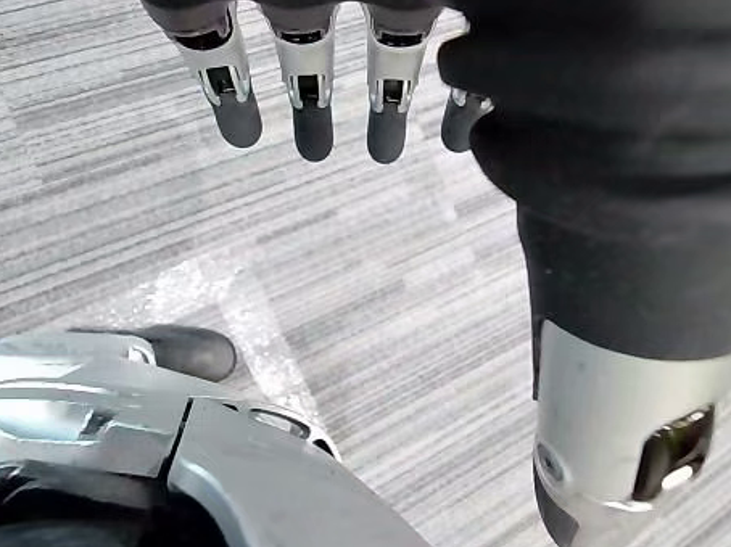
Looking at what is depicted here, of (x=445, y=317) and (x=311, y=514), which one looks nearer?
(x=311, y=514)

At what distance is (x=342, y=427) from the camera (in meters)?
0.58

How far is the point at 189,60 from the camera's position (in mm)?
143

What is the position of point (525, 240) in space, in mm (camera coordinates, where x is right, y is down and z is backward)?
(25, -5, -76)

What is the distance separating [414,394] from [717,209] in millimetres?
575

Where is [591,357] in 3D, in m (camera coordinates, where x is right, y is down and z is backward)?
(0.035, 0.013, -0.076)

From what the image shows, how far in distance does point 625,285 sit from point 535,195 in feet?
0.06

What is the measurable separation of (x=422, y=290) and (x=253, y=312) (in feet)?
0.69

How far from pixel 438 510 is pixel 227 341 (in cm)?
33.9

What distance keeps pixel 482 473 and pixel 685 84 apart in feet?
2.16

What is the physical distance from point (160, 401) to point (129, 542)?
0.181 ft

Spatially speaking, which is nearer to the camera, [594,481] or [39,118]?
[594,481]

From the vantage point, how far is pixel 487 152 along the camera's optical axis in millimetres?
69

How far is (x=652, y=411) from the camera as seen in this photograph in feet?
0.25

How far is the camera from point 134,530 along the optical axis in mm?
109

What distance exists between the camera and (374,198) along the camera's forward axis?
0.60 meters

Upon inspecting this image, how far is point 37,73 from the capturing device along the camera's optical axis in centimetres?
49.9

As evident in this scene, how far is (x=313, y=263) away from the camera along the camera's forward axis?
57.4 centimetres

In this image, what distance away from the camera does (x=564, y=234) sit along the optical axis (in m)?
0.07

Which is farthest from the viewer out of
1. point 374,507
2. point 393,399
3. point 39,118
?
point 393,399

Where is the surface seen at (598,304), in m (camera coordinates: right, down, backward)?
(0.034, 0.005, -0.070)

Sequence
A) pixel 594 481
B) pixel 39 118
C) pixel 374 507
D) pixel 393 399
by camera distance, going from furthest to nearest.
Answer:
1. pixel 393 399
2. pixel 39 118
3. pixel 374 507
4. pixel 594 481

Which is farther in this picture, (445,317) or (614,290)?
(445,317)
